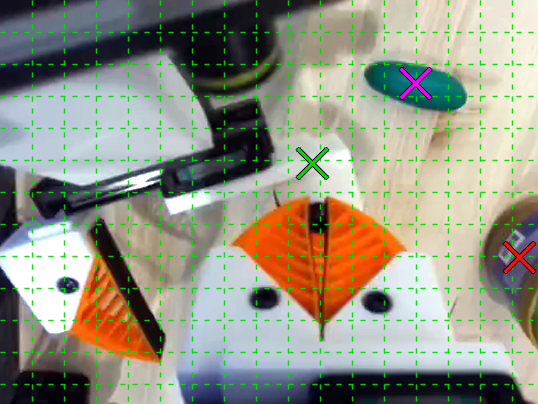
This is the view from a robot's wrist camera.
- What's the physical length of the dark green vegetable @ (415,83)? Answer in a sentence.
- The estimate for the length of the dark green vegetable @ (415,83) is 0.092 m.
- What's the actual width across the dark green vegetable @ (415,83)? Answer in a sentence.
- In reality, the dark green vegetable @ (415,83) is 0.034 m wide.
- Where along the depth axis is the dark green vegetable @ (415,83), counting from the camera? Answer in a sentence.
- Measured from the camera, the dark green vegetable @ (415,83) is 0.334 m away.
